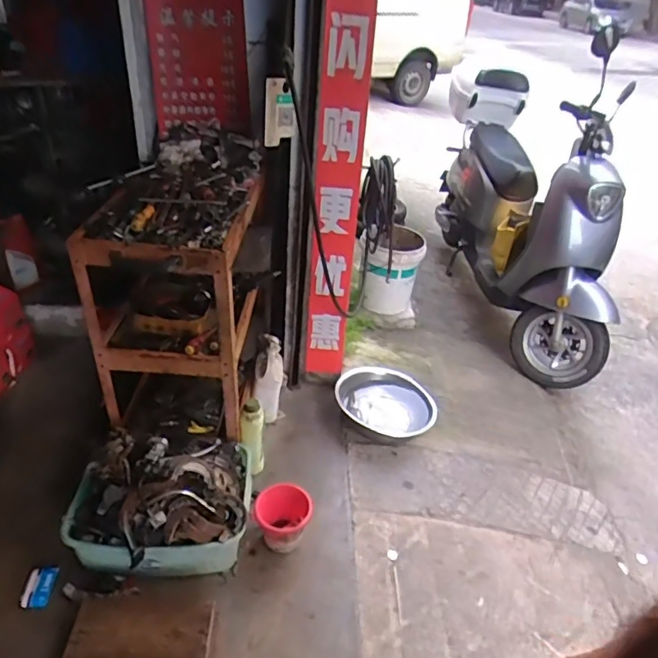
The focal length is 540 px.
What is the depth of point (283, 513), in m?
1.371
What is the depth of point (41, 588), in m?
1.335
